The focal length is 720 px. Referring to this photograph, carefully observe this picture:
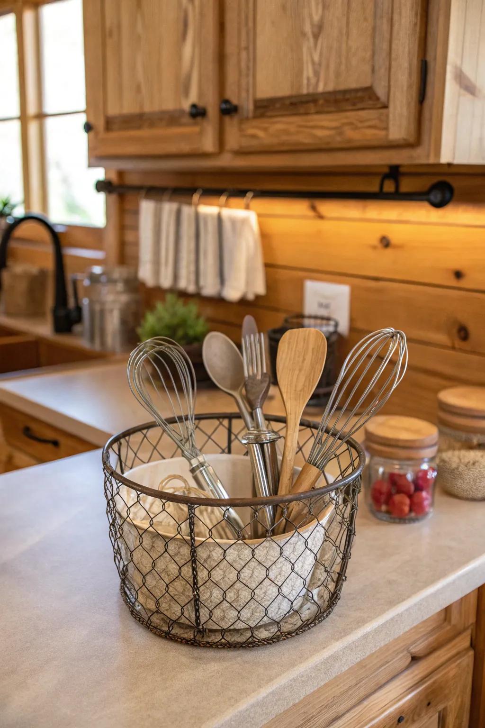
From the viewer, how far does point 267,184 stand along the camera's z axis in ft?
5.67

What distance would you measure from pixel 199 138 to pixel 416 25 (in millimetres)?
537

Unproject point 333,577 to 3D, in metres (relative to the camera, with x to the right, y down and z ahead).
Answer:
(0.10, 0.24, 0.80)

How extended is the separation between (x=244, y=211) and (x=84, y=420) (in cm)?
64

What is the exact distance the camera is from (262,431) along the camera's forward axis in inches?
30.0

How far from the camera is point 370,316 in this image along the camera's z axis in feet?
5.11

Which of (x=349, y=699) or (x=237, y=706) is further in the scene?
(x=349, y=699)

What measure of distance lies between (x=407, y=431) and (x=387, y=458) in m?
0.05

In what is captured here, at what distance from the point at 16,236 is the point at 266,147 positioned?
76.9 inches

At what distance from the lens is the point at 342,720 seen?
80cm

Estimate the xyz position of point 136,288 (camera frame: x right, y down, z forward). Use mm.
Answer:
(-310, -221, 2102)

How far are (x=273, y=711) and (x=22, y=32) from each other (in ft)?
9.12

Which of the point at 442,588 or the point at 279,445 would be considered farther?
the point at 279,445

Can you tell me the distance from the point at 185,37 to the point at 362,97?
48cm

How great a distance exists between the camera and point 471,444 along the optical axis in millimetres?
1128

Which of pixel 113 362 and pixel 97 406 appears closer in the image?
pixel 97 406

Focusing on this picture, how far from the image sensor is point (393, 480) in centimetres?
104

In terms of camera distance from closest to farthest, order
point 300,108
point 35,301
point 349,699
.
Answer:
point 349,699, point 300,108, point 35,301

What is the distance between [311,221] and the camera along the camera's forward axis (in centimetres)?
165

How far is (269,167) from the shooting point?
1391 millimetres

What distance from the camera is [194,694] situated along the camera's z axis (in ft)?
2.12

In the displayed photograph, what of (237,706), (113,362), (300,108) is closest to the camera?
(237,706)

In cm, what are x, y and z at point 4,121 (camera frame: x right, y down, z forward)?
(-105, -107, 318)
